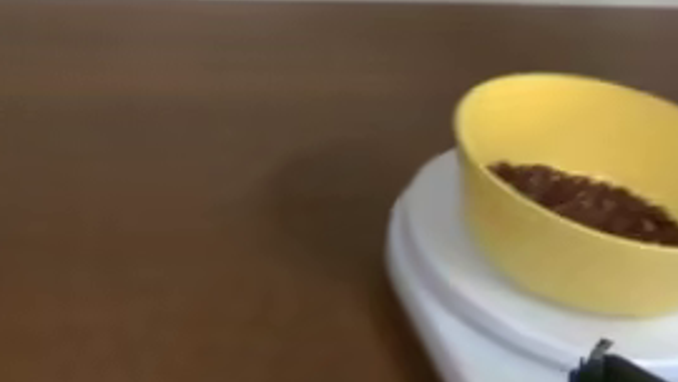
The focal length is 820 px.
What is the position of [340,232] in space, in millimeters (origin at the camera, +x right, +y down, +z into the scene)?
(-1, 20, 411)

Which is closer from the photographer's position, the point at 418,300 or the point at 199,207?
the point at 418,300

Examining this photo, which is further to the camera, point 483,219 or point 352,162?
point 352,162

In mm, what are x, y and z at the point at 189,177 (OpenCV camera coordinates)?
(-79, -7, 424)

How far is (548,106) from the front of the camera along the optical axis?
394mm

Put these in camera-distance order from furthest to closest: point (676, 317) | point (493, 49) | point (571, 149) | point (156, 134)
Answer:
point (493, 49)
point (156, 134)
point (571, 149)
point (676, 317)

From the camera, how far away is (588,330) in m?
0.332

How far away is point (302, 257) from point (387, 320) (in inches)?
1.97

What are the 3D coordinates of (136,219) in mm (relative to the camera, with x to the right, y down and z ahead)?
(-98, 14, 388)

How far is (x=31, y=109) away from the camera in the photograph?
448mm

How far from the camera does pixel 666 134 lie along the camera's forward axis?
38.8cm

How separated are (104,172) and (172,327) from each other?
0.114 m

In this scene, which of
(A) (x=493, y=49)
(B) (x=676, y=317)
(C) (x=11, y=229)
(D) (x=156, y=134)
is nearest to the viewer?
(B) (x=676, y=317)

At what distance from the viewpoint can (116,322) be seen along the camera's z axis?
0.334 m

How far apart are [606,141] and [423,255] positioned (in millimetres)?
110

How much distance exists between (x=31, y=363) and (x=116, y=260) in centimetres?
6.7

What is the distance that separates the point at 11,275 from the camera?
34.2 centimetres

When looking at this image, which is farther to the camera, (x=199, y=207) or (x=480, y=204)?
(x=199, y=207)

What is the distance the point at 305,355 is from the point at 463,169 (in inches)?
3.86

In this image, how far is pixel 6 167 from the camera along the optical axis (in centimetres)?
40.1

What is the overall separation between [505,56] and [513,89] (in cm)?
24.1

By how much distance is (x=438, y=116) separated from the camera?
0.520m

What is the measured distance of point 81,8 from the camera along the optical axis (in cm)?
56.6
